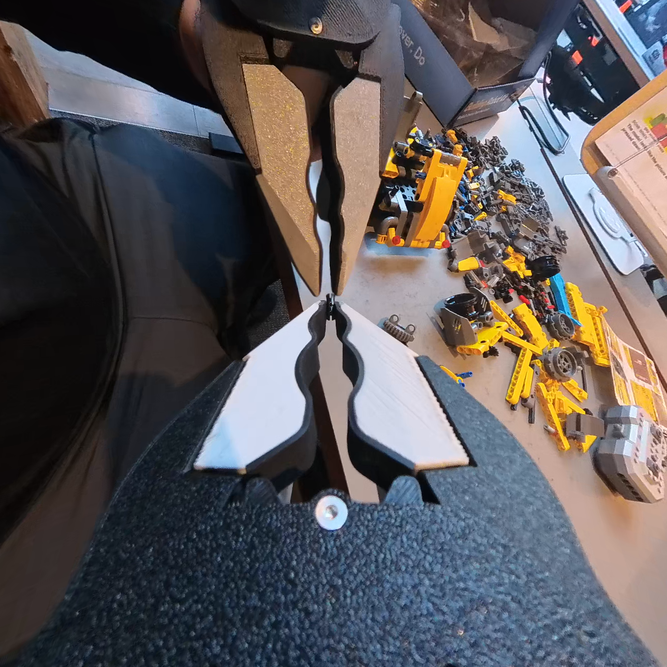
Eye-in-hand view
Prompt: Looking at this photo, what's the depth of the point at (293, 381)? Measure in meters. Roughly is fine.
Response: 0.09 m

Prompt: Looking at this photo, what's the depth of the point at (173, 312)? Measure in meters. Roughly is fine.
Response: 0.27 m

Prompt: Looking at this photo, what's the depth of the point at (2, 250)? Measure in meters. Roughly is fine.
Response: 0.14 m

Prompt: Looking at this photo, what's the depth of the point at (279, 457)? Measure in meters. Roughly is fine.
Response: 0.07 m

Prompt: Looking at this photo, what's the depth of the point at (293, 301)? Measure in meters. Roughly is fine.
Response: 0.23 m

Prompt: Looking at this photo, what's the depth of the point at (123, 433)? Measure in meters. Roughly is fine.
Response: 0.22 m

